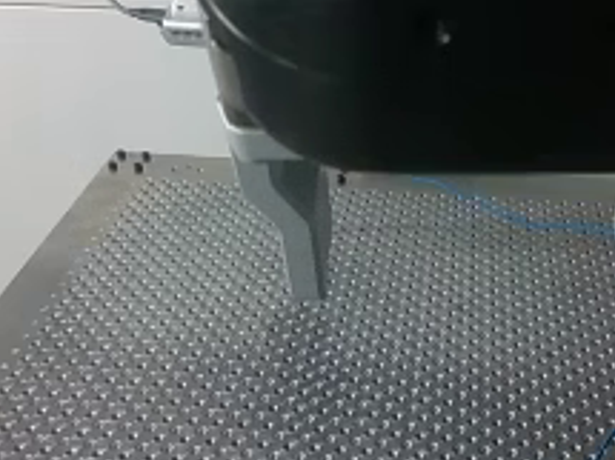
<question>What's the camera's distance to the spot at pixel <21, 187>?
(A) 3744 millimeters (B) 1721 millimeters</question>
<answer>(B) 1721 millimeters</answer>
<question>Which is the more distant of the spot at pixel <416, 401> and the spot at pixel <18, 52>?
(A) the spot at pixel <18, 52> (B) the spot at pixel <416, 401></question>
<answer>(A) the spot at pixel <18, 52></answer>
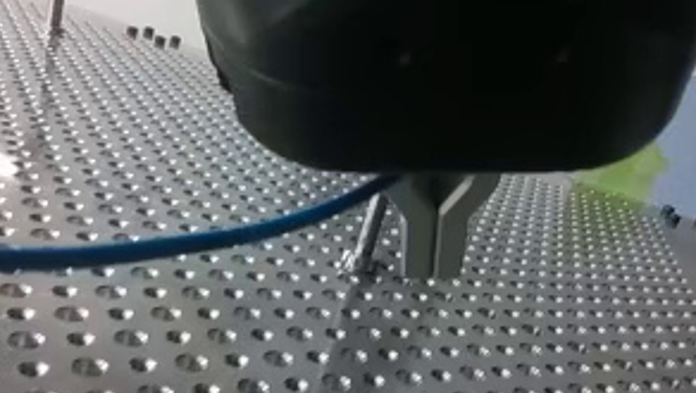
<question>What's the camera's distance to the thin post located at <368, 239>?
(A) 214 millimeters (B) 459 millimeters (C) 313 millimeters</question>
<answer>(C) 313 millimeters</answer>
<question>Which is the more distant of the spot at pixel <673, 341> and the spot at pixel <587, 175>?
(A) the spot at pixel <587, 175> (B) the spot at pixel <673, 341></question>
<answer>(A) the spot at pixel <587, 175></answer>
